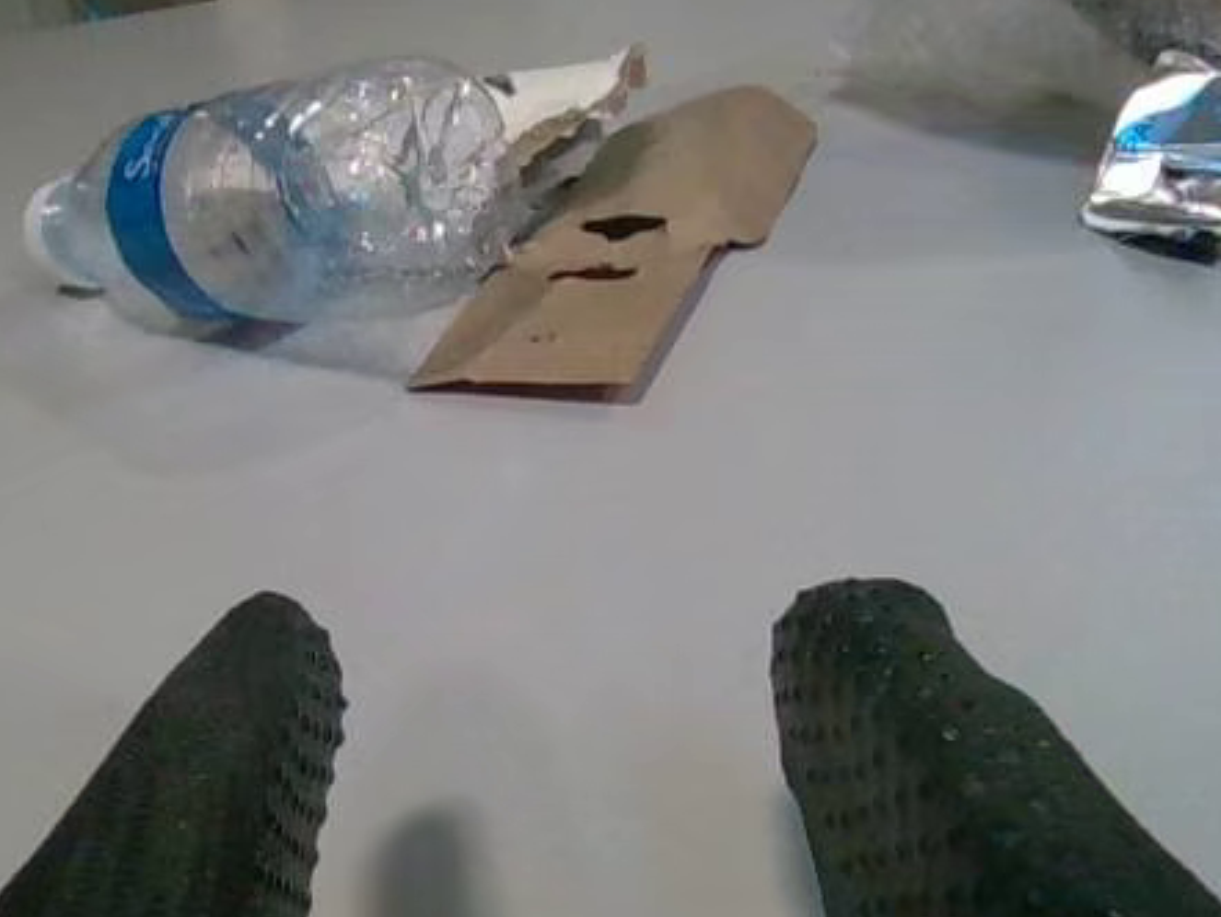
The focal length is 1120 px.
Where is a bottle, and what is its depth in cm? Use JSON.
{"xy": [346, 191], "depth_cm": 24.3}
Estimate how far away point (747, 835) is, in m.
0.129
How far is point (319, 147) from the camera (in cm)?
24.3
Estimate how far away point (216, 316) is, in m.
0.262
